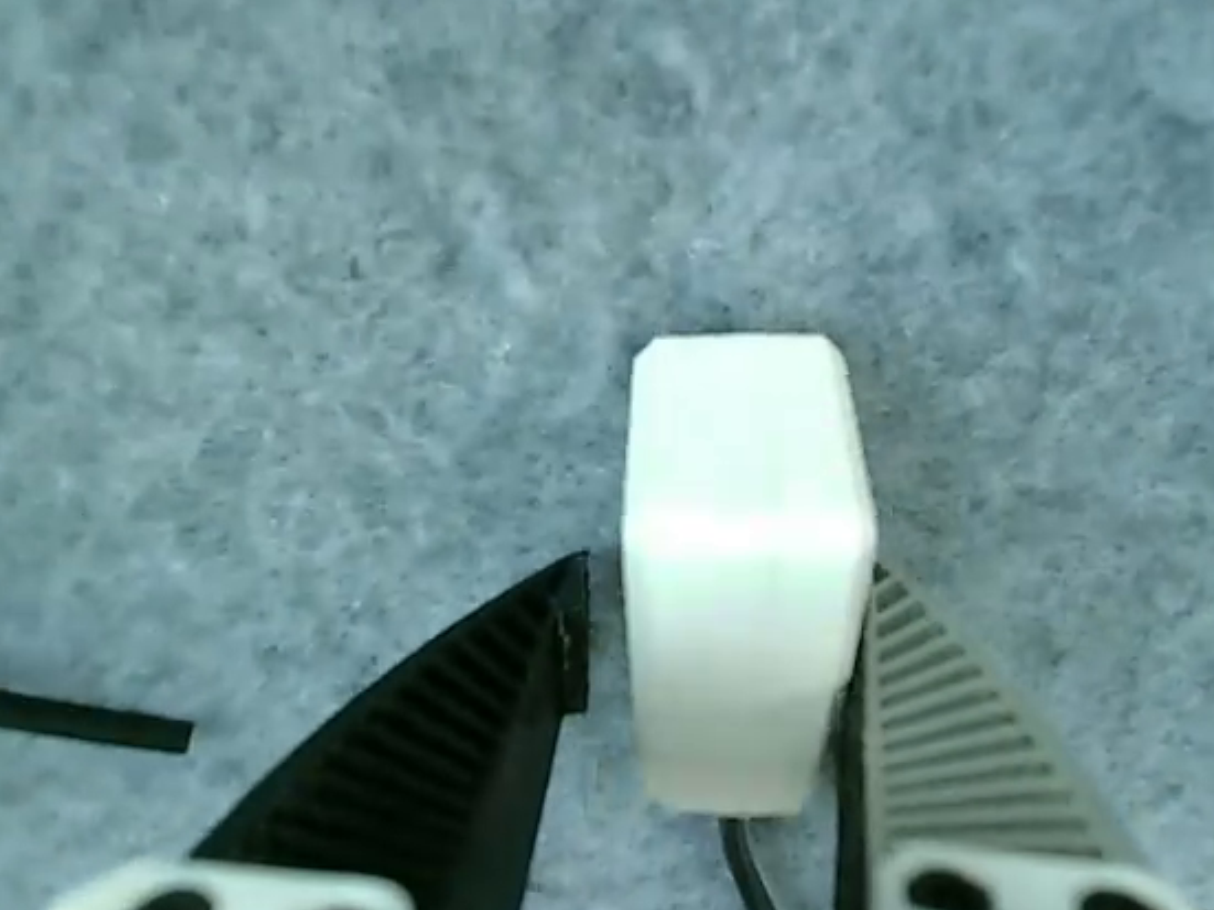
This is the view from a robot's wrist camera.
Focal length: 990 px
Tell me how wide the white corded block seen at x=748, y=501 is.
0.9 in
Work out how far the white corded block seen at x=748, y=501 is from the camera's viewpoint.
3.5 in
